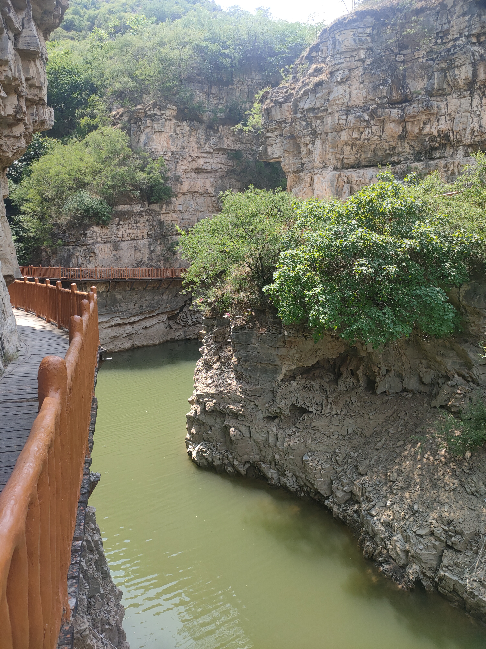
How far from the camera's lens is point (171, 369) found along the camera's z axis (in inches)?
822

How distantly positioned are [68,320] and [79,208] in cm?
1903

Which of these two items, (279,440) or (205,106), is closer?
(279,440)

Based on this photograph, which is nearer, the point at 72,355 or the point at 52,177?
the point at 72,355

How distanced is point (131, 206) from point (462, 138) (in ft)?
60.6

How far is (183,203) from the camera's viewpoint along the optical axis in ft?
91.7

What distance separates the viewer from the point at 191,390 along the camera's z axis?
695 inches

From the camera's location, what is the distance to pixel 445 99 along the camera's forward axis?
16.8 m

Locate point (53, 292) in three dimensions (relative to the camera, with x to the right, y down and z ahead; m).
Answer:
(-3.95, -0.66, 8.65)

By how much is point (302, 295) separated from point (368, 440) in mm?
3860

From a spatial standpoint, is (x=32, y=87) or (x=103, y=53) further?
(x=103, y=53)

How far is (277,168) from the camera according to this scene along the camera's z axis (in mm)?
30906

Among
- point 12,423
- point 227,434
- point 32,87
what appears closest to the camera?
point 12,423

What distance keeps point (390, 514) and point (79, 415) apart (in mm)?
7051

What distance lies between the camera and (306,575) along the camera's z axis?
26.1 feet

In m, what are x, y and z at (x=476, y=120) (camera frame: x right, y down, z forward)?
(9.14, -7.97, 16.23)

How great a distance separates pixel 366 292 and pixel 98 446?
9.30 metres

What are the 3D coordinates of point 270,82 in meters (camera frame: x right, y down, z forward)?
(2.11, -18.21, 31.30)

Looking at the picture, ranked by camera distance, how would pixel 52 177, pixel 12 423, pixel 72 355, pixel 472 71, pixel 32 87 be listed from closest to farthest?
1. pixel 72 355
2. pixel 12 423
3. pixel 32 87
4. pixel 472 71
5. pixel 52 177

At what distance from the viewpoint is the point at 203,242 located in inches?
537

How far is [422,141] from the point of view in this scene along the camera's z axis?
17.5 metres

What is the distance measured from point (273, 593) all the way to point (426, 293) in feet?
21.0

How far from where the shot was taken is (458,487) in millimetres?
7887
